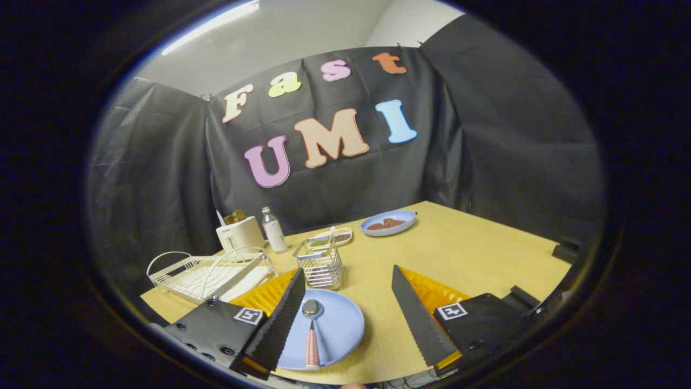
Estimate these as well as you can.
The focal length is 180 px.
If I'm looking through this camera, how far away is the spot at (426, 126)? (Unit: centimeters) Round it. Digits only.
79
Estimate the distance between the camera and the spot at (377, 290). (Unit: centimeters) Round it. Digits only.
28
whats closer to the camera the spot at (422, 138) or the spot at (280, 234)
spot at (280, 234)
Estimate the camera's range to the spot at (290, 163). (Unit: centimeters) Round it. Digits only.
93
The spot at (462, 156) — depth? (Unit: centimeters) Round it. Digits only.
78
